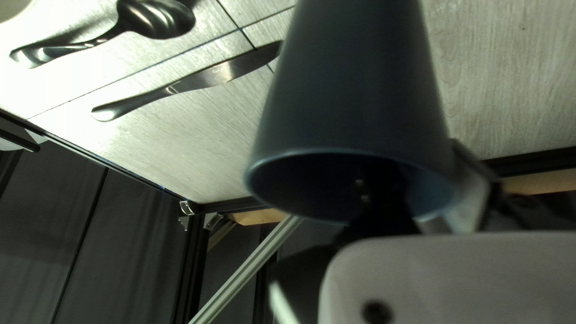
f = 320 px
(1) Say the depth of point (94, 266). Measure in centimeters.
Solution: ~126.7 centimeters
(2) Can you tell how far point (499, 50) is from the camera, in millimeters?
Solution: ~254 millimeters
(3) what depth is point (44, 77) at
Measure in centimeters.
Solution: ~30.8 centimeters
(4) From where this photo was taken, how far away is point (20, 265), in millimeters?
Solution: ~1118 millimeters
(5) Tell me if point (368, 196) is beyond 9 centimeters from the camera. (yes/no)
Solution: yes
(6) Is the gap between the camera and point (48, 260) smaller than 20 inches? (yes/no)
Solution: no
